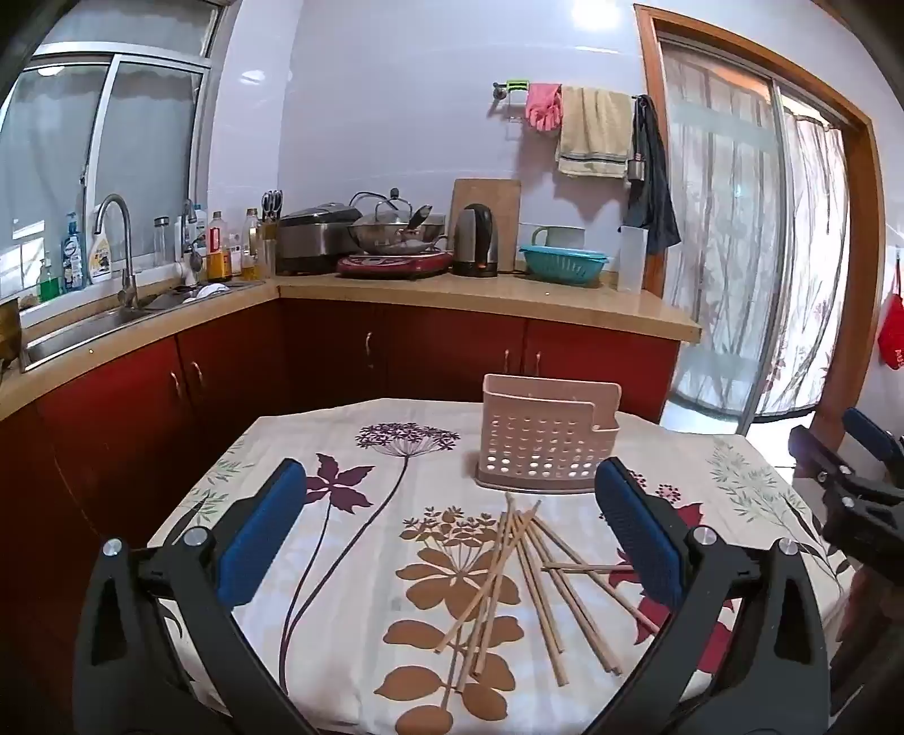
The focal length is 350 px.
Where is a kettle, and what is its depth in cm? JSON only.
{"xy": [475, 243], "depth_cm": 99.8}
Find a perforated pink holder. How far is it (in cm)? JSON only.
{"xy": [547, 432], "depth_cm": 41.0}
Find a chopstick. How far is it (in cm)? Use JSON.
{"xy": [509, 547], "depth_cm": 35.2}
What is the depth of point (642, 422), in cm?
62.9
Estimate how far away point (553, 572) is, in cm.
31.6
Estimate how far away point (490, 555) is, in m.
0.35
